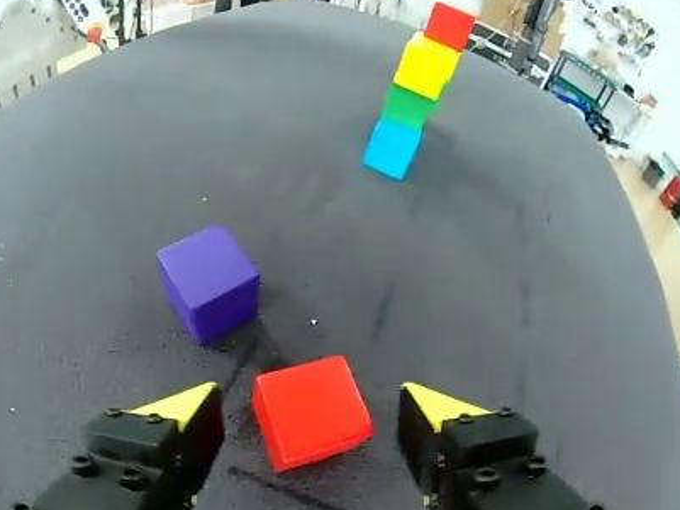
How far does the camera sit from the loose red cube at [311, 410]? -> I'd estimate 0.101 metres.
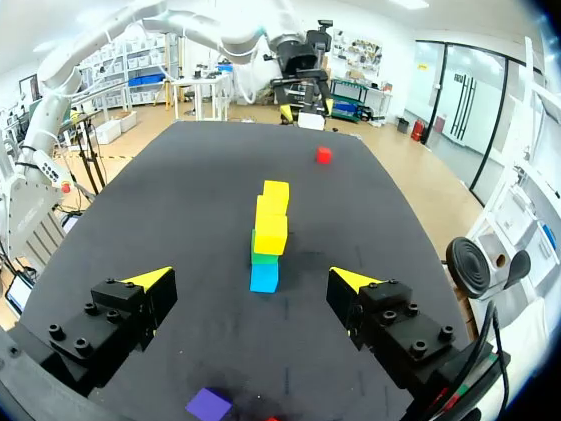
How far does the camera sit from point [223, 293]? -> I'd estimate 0.235 metres.
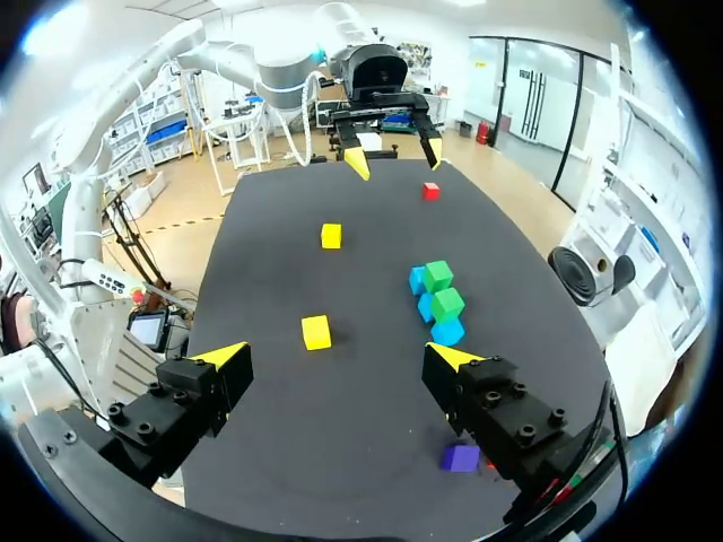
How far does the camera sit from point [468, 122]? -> I'd estimate 3.920 metres.
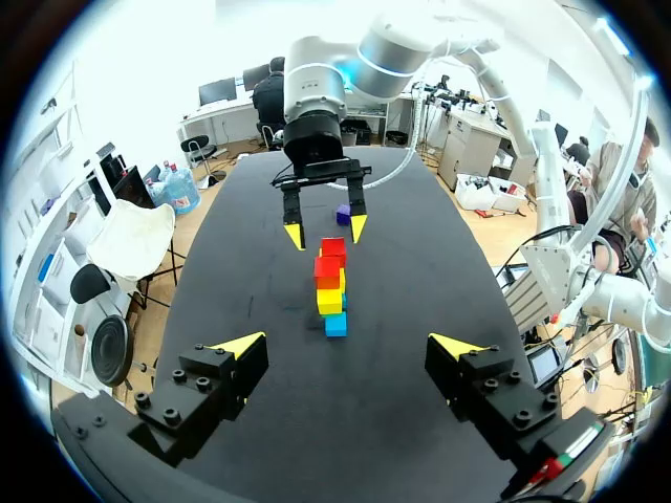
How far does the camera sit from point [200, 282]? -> I'd estimate 0.377 metres.
